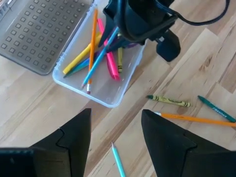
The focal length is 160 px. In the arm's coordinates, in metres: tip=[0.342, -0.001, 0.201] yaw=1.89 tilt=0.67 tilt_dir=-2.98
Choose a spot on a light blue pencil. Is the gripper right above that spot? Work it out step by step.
Light blue pencil: pixel (118, 159)
Spot straight below the gripper: (97, 132)
Offset right in the image ≈ 0.038 m
Offset up in the image ≈ -0.048 m
Image right, in the arm's axes = (cos(yaw), sin(yaw)) = (cos(1.89), sin(1.89)) = (-0.314, 0.949)
Image up, in the arm's axes = (-sin(yaw), cos(yaw)) = (-0.949, -0.314)
Move = offset right × image right + offset up × image up = 0.038 × (-0.314, 0.949) + (-0.048) × (-0.949, -0.314) = (0.034, 0.051) m
Target = tip + move = (0.342, -0.001) + (0.034, 0.051) = (0.376, 0.050) m
Length of the move = √(0.034² + 0.051²) = 0.061 m
Lined up (within 0.02 m)? 0.061 ≥ 0.02, so no
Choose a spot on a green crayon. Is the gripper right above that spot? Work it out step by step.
Green crayon: pixel (168, 100)
Spot straight below the gripper: (97, 132)
Offset right in the image ≈ 0.143 m
Offset up in the image ≈ 0.062 m
Image right, in the arm's axes = (cos(yaw), sin(yaw)) = (cos(1.89), sin(1.89)) = (-0.314, 0.949)
Image up, in the arm's axes = (-sin(yaw), cos(yaw)) = (-0.949, -0.314)
Move = offset right × image right + offset up × image up = 0.143 × (-0.314, 0.949) + 0.062 × (-0.949, -0.314) = (-0.104, 0.116) m
Target = tip + move = (0.342, -0.001) + (-0.104, 0.116) = (0.238, 0.115) m
Length of the move = √((-0.104)² + 0.116²) = 0.156 m
Lined up (within 0.02 m)? 0.156 ≥ 0.02, so no
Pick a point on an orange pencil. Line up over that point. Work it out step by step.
Orange pencil: pixel (198, 118)
Spot straight below the gripper: (97, 132)
Offset right in the image ≈ 0.203 m
Offset up in the image ≈ 0.027 m
Image right, in the arm's axes = (cos(yaw), sin(yaw)) = (cos(1.89), sin(1.89)) = (-0.314, 0.949)
Image up, in the arm's axes = (-sin(yaw), cos(yaw)) = (-0.949, -0.314)
Move = offset right × image right + offset up × image up = 0.203 × (-0.314, 0.949) + 0.027 × (-0.949, -0.314) = (-0.089, 0.184) m
Target = tip + move = (0.342, -0.001) + (-0.089, 0.184) = (0.253, 0.183) m
Length of the move = √((-0.089)² + 0.184²) = 0.204 m
Lined up before moving (within 0.02 m)? 0.204 ≥ 0.02, so no
